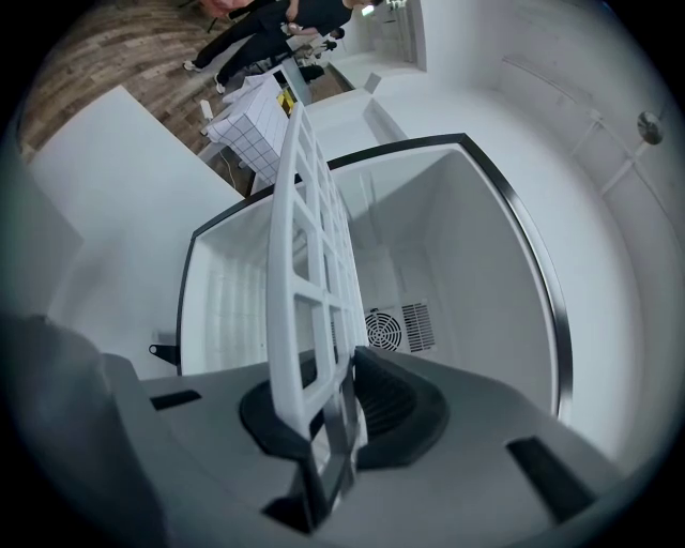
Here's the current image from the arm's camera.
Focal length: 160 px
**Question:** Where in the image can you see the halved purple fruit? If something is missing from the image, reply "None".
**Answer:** None

**Question:** How far does the camera sit from pixel (234, 193)?
**Answer:** It's 15.5in away.

**Question:** Is pixel (481, 185) less than 2.3in out from the lens? Write 1 for yes and 0 for no.
**Answer:** 0

**Question:** Point to the round fan grille, then give the depth in inches. If something is missing from the image, reply "None".
**Answer:** (383, 330), 11.3in

